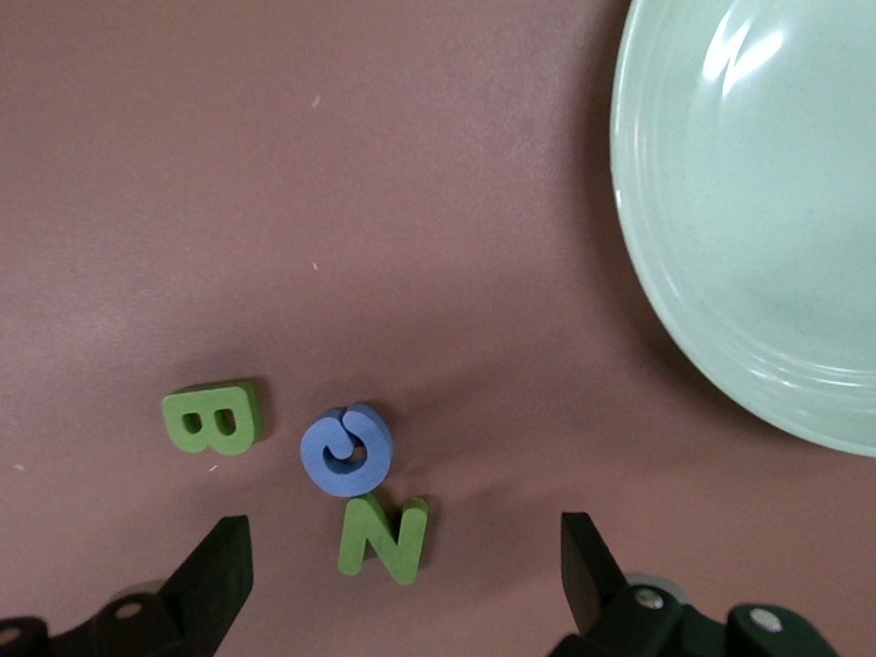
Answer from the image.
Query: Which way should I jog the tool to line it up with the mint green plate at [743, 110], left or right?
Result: Right
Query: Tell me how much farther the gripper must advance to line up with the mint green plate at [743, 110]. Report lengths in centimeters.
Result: Around 1.2 cm
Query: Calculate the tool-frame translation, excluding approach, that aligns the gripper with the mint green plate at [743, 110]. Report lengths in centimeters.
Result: Right 10.4 cm, then up 12.7 cm
